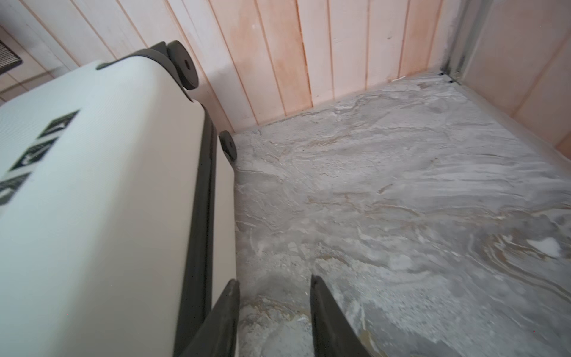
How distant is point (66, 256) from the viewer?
9.5cm

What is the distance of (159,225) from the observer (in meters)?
0.141

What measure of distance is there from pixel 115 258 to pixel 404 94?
464 millimetres

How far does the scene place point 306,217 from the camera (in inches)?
11.36

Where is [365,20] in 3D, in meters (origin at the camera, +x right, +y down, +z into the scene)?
(0.171, -0.260, 0.359)

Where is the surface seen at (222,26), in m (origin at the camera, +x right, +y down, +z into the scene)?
(-0.086, -0.248, 0.357)

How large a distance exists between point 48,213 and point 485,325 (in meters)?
0.332

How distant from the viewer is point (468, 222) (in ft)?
0.737

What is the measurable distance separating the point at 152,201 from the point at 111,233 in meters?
0.034

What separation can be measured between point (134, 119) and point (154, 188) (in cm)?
5.3

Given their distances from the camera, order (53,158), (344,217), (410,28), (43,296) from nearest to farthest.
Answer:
(43,296) < (53,158) < (344,217) < (410,28)

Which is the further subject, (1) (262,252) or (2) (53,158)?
(1) (262,252)

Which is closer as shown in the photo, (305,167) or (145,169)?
(145,169)

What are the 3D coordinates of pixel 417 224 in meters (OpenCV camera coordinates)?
(0.176, 0.055, 0.239)

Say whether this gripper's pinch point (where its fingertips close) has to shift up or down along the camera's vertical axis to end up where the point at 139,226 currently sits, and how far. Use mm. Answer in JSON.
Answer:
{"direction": "up", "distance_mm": 20}

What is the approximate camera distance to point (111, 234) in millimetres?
109

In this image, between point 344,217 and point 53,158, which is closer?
point 53,158

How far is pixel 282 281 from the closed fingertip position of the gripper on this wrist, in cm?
17.1

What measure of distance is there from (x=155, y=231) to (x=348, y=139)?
31.8 cm

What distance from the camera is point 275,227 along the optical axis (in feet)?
0.965

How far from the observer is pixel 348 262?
238mm

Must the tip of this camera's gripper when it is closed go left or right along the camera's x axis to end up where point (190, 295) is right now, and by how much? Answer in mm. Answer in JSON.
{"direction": "left", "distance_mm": 57}

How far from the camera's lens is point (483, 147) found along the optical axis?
0.269 m

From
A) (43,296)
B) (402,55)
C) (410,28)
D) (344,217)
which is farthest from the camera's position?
(402,55)

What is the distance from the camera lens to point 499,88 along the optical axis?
1.123 ft

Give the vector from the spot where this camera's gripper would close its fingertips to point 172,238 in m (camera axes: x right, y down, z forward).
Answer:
(-0.072, -0.006, 0.055)

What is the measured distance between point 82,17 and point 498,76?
2.339 feet
